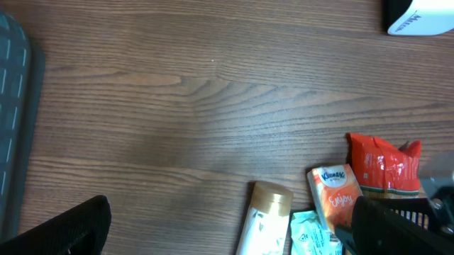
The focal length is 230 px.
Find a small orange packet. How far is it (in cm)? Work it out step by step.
Pixel: (333, 183)
Opposite edges: (315, 202), (360, 189)
Apparent size = √((360 - 315)² + (202 - 189)²) = 47 px
True size ≈ 6.0 cm
Distance from the camera = focal length · true size / apparent size = 230 · 6.0 / 47 = 29.4 cm
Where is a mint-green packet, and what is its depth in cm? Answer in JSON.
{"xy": [316, 241], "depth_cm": 28.0}
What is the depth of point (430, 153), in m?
0.32
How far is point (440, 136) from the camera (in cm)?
32.0
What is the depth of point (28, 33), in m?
0.31
